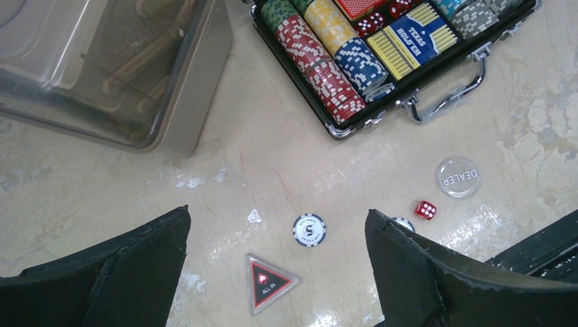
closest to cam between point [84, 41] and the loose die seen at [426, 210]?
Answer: point [84, 41]
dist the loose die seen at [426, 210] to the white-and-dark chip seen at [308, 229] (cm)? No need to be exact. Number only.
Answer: 14
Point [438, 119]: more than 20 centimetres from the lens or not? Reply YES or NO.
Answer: YES.
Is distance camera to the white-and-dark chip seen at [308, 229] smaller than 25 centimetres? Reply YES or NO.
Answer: NO.
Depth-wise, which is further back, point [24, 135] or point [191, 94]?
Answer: point [24, 135]
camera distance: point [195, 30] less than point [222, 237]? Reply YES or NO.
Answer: YES.
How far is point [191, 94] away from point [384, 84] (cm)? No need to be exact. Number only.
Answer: 22
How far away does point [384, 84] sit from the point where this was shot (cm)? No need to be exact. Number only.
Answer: 35
